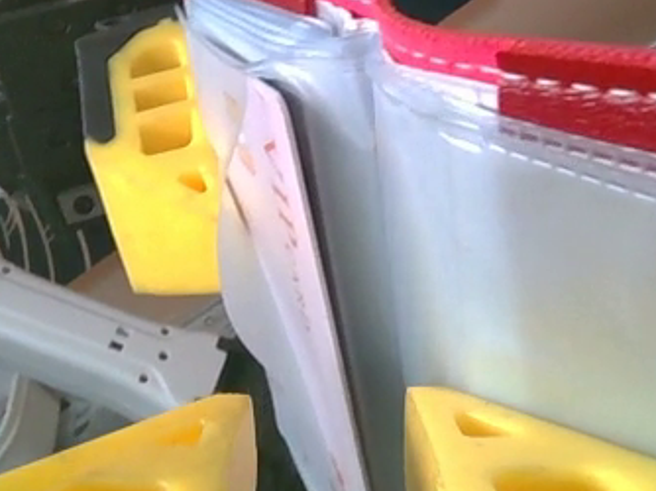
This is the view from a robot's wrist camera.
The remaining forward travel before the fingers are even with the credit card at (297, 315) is 0.6 in.
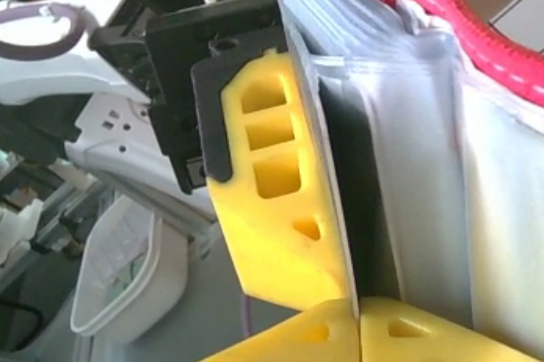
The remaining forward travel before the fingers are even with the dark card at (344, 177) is 0.3 in.
